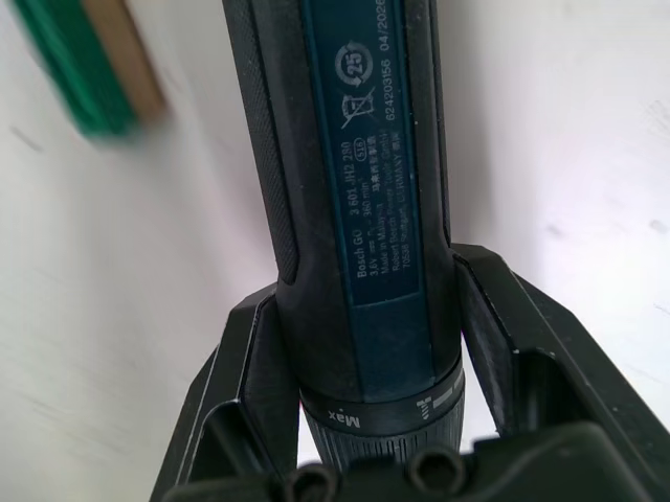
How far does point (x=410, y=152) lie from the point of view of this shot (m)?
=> Approx. 0.065 metres.
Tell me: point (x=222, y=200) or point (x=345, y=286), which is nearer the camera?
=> Point (x=345, y=286).
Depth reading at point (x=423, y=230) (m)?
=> Approx. 0.070 metres.
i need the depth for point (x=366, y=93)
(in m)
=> Approx. 0.062 metres.
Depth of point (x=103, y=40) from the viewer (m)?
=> Approx. 0.095 metres.
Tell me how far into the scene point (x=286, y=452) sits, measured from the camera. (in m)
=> Approx. 0.072 metres.
